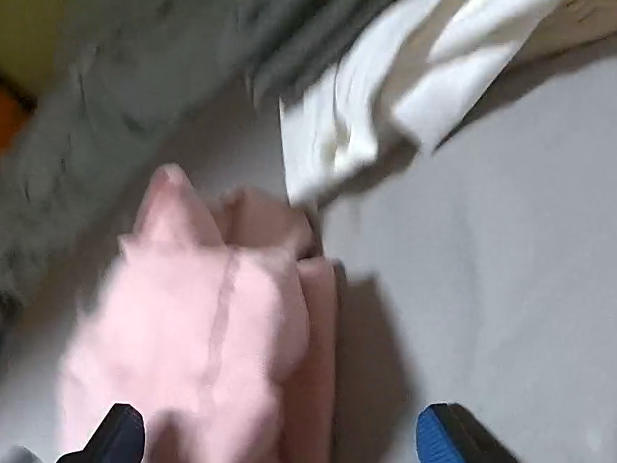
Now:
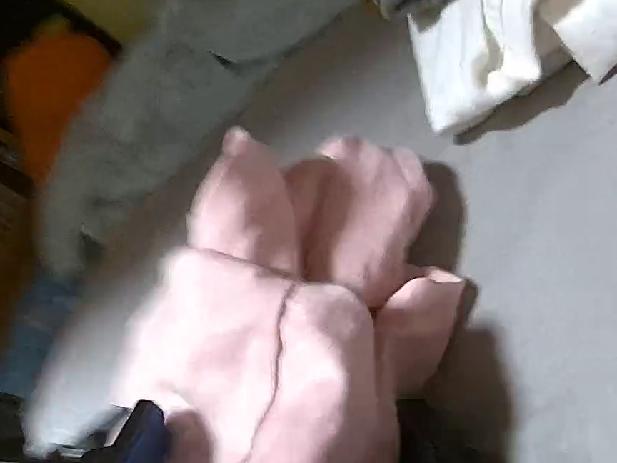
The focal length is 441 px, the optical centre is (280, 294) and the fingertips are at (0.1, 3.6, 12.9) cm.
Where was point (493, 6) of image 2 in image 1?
[342, 94]
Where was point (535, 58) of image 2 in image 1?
[373, 139]
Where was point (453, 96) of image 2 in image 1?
[308, 174]
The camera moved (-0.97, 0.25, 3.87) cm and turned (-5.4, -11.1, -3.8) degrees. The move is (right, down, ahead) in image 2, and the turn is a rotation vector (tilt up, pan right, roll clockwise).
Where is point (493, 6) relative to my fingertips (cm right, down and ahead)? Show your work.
In image 1: (342, 94)
Lens distortion: too large to triangulate
Depth ~ 11.1 cm
Right of the camera ~ 7.2 cm
Down from the camera ~ -9.6 cm
Offset = (right, down, depth) - fingertips = (7.2, -9.6, 11.1) - (0.1, 3.6, 12.9) = (7.1, -13.2, -1.8) cm
Between the fingers? no
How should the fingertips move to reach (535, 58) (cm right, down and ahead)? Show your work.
In image 1: (373, 139)
Lens distortion: too large to triangulate
Depth ~ 11.0 cm
Right of the camera ~ 8.3 cm
Down from the camera ~ -7.7 cm
Offset = (right, down, depth) - fingertips = (8.3, -7.7, 11.0) - (0.1, 3.6, 12.9) = (8.2, -11.3, -1.9) cm
Between the fingers? no
